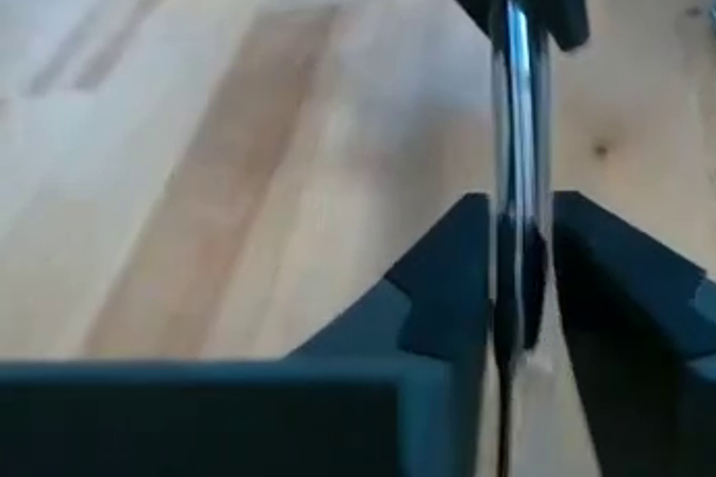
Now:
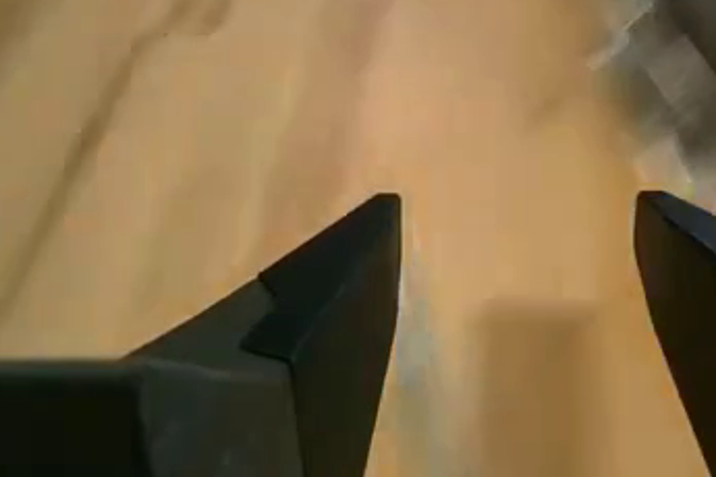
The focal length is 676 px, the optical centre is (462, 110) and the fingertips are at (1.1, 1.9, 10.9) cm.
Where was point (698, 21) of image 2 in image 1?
out of view
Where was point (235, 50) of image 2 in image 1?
[111, 100]
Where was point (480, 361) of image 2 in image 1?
out of view
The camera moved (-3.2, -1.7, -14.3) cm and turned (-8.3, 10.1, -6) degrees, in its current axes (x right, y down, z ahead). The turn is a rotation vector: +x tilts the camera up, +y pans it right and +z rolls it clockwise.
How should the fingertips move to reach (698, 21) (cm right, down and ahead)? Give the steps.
Match in image 1: out of view, so can't triangulate
Estimated depth ≈ 31.4 cm
Right of the camera = (x - centre x) * depth / focal length = (698 - 462) * 31.4 / 676 = 11.0 cm
Down from the camera = (y - centre y) * depth / focal length = (21 - 110) * 31.4 / 676 = -4.1 cm
From the fingertips = (right, down, depth) - fingertips = (11.0, -4.1, 31.4) - (1.1, 1.9, 10.9) = (9.9, -6.0, 20.5) cm
Between the fingers? no
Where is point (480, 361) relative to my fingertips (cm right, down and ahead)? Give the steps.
Match in image 1: out of view, so can't triangulate
Estimated depth ≈ 23.0 cm
Right of the camera = (x - centre x) * depth / focal length = (480 - 462) * 23.0 / 676 = 0.6 cm
Down from the camera = (y - centre y) * depth / focal length = (361 - 110) * 23.0 / 676 = 8.5 cm
From the fingertips = (right, down, depth) - fingertips = (0.6, 8.5, 23.0) - (1.1, 1.9, 10.9) = (-0.5, 6.6, 12.1) cm
Between the fingers? no
